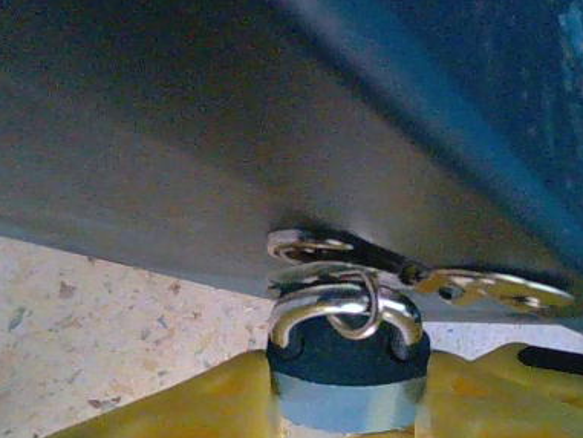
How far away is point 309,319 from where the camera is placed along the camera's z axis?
9.3cm

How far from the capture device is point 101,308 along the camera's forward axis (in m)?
0.111

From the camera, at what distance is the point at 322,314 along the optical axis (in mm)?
88

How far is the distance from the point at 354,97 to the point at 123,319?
0.271 feet

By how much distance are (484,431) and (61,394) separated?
0.233 feet

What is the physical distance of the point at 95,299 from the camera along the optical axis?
0.362ft

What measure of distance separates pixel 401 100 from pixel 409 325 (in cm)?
4.7

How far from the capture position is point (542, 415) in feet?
0.231

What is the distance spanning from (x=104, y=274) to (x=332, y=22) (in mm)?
84

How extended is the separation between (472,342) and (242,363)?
18.7 cm

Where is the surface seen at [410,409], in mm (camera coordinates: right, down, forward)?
(17, 27, 86)

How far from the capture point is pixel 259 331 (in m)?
0.145

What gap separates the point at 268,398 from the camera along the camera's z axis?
0.078m

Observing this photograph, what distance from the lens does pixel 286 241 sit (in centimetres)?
8.3

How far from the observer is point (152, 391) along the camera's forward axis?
12.1cm

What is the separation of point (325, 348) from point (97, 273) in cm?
4.5

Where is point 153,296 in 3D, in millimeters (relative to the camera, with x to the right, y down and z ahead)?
(-27, 15, 120)

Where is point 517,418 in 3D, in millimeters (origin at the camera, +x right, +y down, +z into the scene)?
(27, 23, 70)
